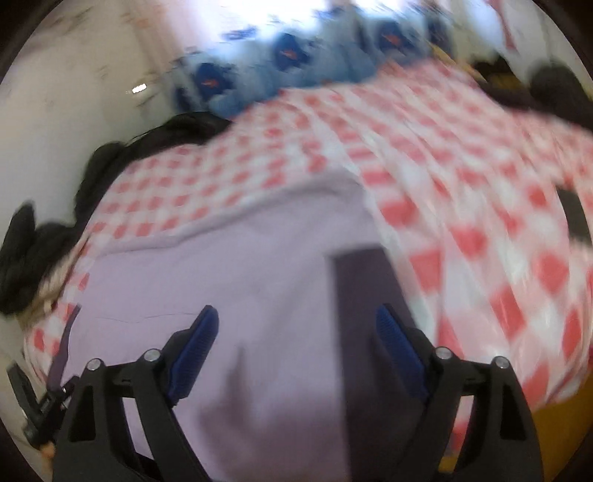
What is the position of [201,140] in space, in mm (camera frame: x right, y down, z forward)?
(-445, -496, 910)

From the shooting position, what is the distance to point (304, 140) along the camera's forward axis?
636mm

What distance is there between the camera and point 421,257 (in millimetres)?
256

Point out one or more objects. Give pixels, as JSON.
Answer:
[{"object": "dark panel", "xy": [370, 296]}]

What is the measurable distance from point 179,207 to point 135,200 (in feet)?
0.896

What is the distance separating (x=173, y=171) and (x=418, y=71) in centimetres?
119.6

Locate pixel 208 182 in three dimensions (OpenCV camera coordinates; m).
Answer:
(-0.272, -0.197, 0.641)

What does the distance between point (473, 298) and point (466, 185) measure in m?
0.218

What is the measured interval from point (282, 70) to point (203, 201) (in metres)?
0.830

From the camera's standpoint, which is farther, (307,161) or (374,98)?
(374,98)

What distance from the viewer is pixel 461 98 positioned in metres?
0.528

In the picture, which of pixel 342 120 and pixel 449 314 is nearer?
pixel 449 314

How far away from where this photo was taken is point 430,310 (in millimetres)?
208

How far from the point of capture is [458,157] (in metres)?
0.363

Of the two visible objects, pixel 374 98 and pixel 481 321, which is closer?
pixel 481 321

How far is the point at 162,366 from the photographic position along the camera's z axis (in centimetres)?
6.3

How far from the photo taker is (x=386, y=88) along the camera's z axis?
67.8 cm

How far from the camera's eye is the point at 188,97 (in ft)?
2.887
